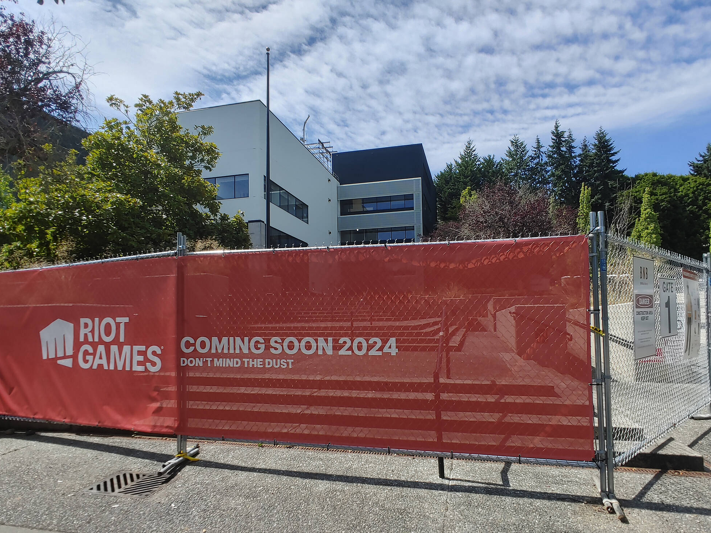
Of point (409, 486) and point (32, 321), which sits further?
point (32, 321)

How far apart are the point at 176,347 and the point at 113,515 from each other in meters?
1.49

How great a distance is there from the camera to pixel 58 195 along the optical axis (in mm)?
9256

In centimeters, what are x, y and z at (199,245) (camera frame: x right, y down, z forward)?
(-402, -53, 1089)

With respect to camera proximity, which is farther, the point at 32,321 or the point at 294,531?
the point at 32,321

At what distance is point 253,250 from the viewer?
4.19 metres

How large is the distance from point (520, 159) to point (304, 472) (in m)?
67.1

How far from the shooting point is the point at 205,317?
4290 mm

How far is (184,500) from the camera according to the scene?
3.64 meters

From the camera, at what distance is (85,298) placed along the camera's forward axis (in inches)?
191

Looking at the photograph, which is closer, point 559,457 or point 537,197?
point 559,457

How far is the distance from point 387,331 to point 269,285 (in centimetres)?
126

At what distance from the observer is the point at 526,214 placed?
2494 centimetres

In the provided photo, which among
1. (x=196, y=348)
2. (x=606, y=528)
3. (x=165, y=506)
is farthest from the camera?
(x=196, y=348)

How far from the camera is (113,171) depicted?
11.3m

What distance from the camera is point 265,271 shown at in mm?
4162

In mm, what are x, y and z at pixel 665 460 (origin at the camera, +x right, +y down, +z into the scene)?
(2895, 1816, 3905)

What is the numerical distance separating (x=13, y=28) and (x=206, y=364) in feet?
37.0

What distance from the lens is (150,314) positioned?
4480 millimetres

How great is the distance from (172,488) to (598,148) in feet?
209

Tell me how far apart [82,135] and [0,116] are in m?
2.57

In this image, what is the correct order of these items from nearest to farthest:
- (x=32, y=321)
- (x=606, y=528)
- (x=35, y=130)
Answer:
(x=606, y=528) → (x=32, y=321) → (x=35, y=130)

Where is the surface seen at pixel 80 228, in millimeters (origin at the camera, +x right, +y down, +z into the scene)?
(-5969, -826, 9212)
